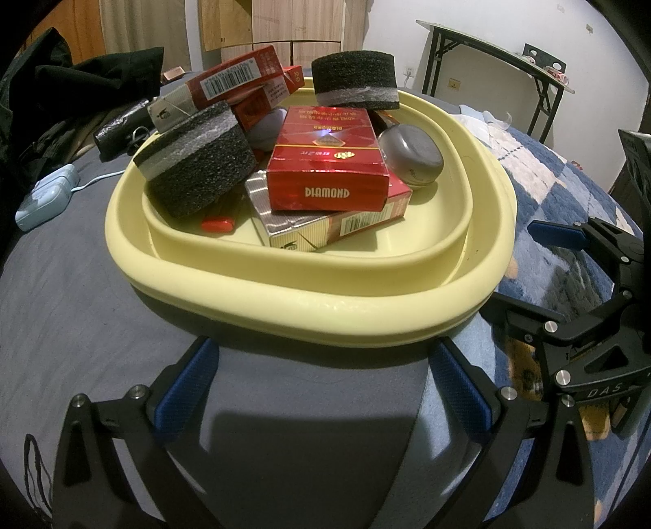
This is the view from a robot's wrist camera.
[INFO] camera range to point <282, 353> (millimeters): 105
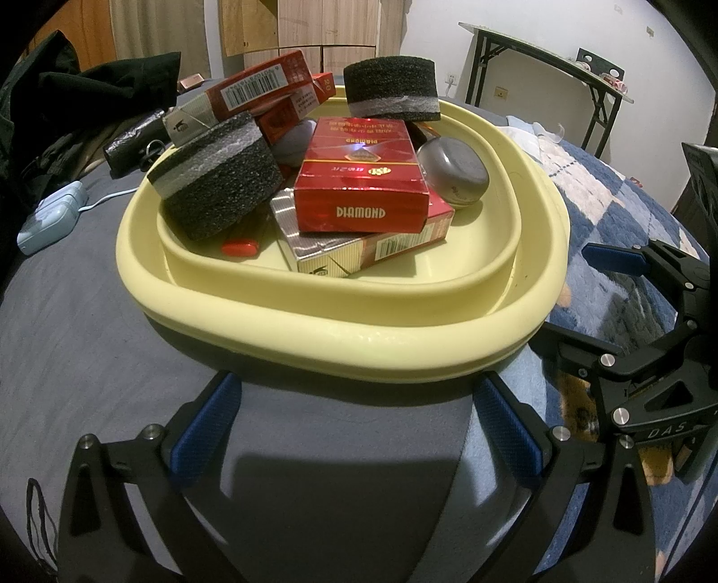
[INFO] camera range to point <294, 140> (millimeters): 165
